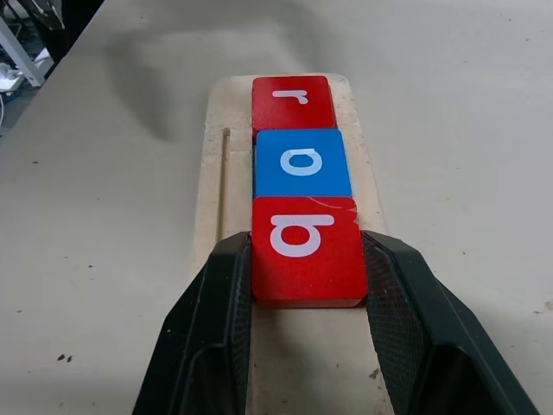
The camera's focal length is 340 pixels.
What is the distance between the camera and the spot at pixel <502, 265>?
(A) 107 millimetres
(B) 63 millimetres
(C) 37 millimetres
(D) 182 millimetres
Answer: A
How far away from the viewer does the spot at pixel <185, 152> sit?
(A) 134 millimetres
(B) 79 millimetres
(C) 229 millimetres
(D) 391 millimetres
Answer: A
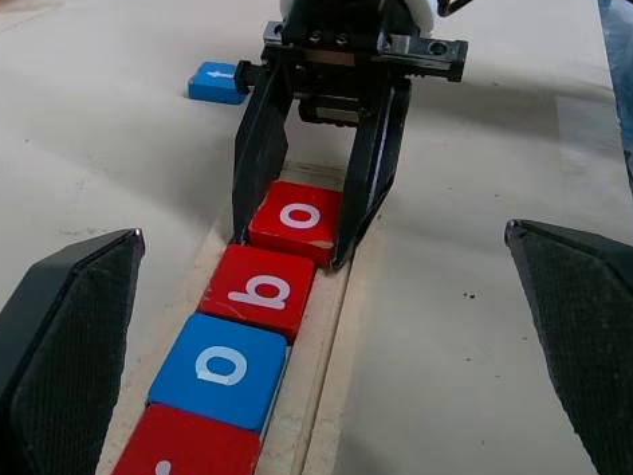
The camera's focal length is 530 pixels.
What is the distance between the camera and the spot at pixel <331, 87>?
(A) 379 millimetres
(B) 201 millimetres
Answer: B
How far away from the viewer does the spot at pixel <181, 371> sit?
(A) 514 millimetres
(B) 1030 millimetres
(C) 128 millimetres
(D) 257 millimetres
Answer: C
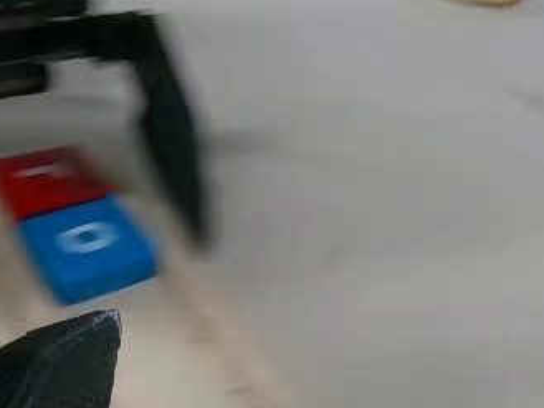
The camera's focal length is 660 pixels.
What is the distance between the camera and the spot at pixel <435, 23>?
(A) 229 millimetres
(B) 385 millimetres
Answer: B
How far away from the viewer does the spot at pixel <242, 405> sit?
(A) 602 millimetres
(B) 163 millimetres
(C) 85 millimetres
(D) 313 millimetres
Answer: B
